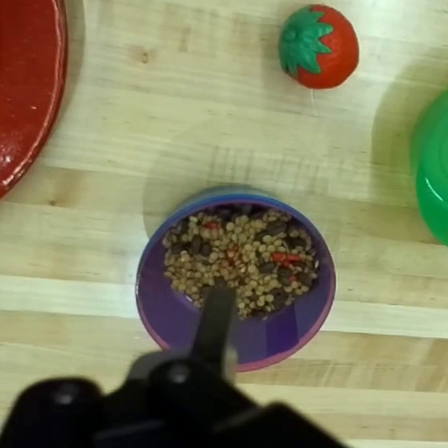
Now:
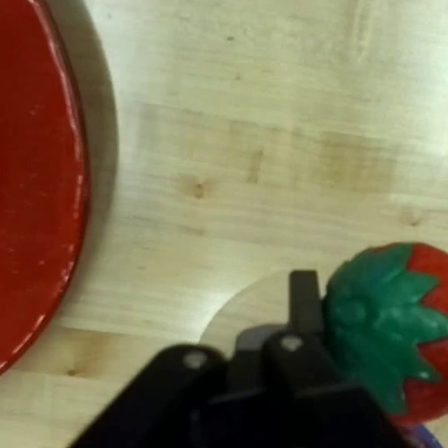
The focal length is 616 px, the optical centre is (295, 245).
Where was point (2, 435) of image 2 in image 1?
[0, 255]
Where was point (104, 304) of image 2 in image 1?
[77, 147]
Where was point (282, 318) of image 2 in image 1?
[210, 157]
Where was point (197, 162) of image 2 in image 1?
[143, 35]
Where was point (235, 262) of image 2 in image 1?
[174, 113]
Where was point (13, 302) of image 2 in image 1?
[11, 138]
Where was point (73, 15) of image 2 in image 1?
out of view
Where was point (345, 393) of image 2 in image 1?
on the gripper
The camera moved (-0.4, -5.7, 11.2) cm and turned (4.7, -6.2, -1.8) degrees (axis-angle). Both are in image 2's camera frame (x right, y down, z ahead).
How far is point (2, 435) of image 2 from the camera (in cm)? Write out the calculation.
Same point in image 1: (0, 255)
Lens distortion: small
Corrected for the turn = (0, 255) rotated by (-4.7, 6.2, 1.8) degrees = (76, 296)
Shift in y = 296 − 435 = -139 px
Pixels from centre = 296 − 245 = 51 px
Depth = (focal length × move down − pixels from centre × move ahead) ÷ shift = (616 × (-5.7) − 51 × 11.2) ÷ (-139) = (-3511.2 − 571.2) ÷ (-139) = -4082.4 ÷ (-139) = 29.4 cm
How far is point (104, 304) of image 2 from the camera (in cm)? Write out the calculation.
Same point in image 1: (77, 147)
Lens distortion: small
Corrected for the turn = (77, 147) rotated by (-4.7, 6.2, 1.8) degrees = (153, 195)
Shift in y = 195 − 304 = -109 px
Pixels from centre = 195 − 245 = -50 px
Depth = (focal length × move down − pixels from centre × move ahead) ÷ shift = (616 × (-5.7) − (-50) × 11.2) ÷ (-109) = (-3511.2 − (-560)) ÷ (-109) = -2951.2 ÷ (-109) = 27.1 cm
